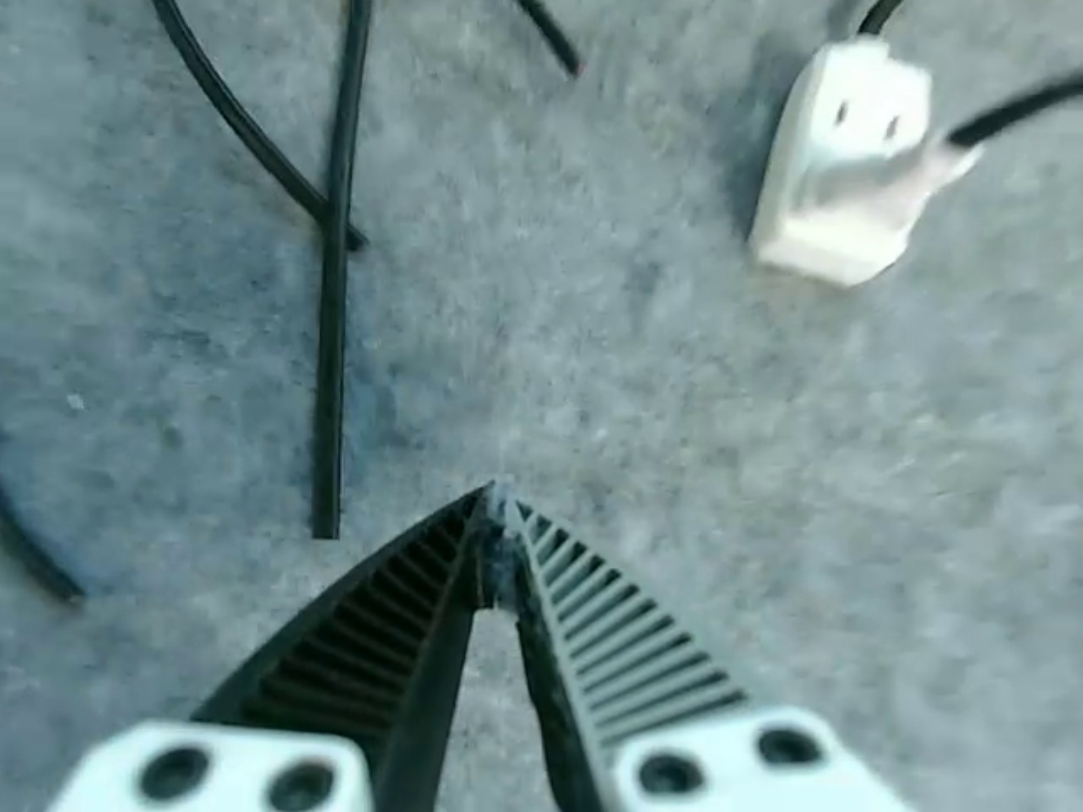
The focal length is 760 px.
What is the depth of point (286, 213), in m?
0.26
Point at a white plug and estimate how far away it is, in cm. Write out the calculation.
Position in the image: (855, 168)
Edge pixels: (773, 264), (923, 72)
Apparent size = √((923 − 773)² + (264 − 72)²) = 244 px
Physical size ≈ 6.3 cm
Distance from the camera = focal length × physical size ÷ apparent size = 760 × 6.3 ÷ 244 = 19.6 cm
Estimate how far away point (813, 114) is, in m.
0.21
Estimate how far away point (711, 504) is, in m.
0.20
